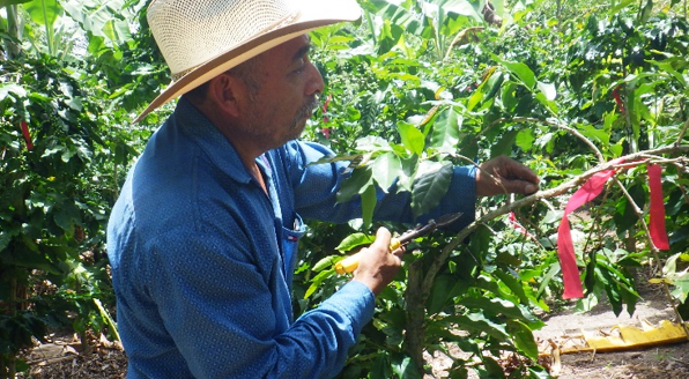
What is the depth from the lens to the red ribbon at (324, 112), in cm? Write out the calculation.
Edges: (329, 94), (327, 139)
Physical size across the line of sight ~ 23.1 cm
Apparent size = sqrt((329 - 327)**2 + (139 - 94)**2) = 45 px
Focal length ~ 710 px
Depth = focal length * physical size / apparent size = 710 * 23.1 / 45 = 364.5 cm
